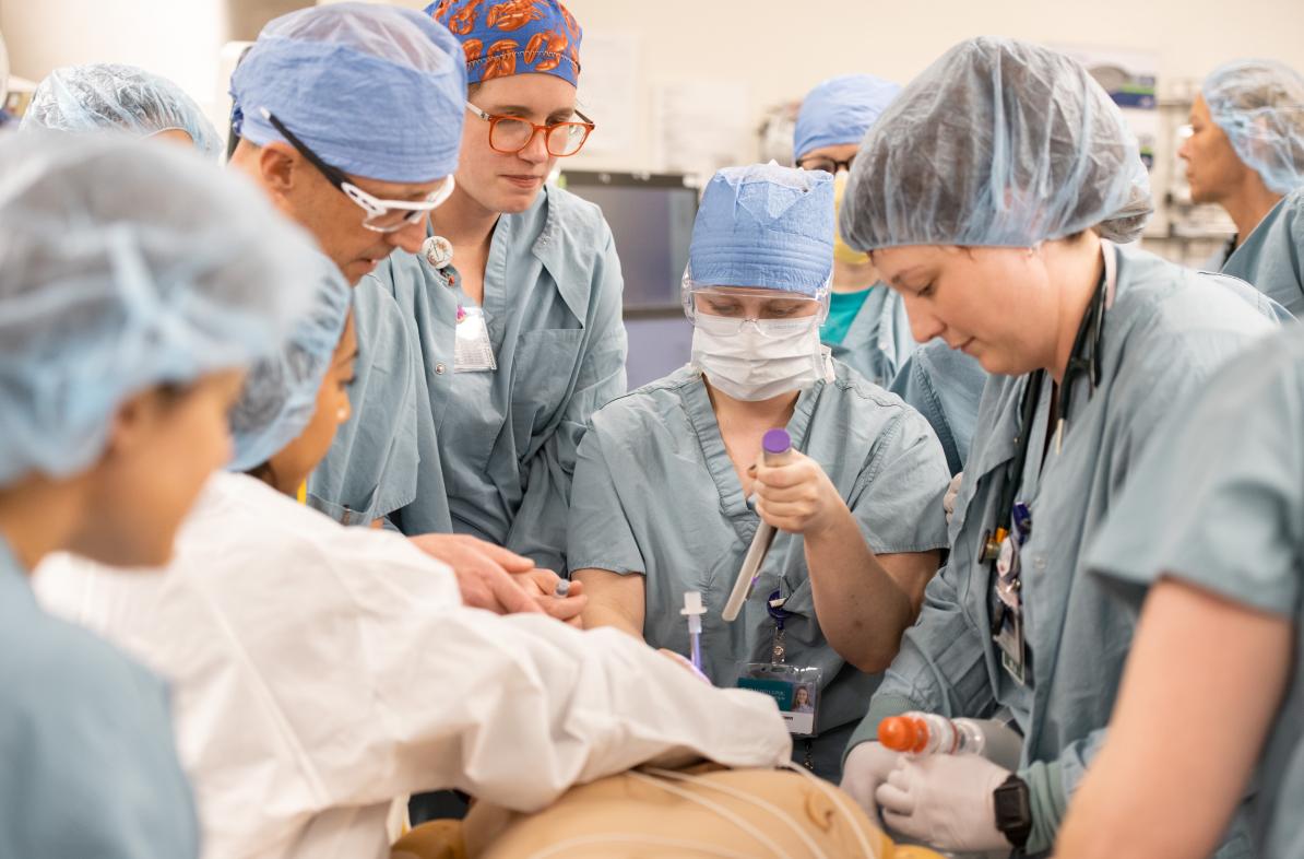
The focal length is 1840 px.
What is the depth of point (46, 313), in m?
1.05
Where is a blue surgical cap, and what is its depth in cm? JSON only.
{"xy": [996, 156], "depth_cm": 148.1}
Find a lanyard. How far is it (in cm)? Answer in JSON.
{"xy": [1015, 481], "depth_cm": 164.9}
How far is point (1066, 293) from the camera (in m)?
1.53
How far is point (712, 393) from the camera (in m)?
1.98
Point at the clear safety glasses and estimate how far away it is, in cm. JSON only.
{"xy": [365, 200], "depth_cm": 163.9}
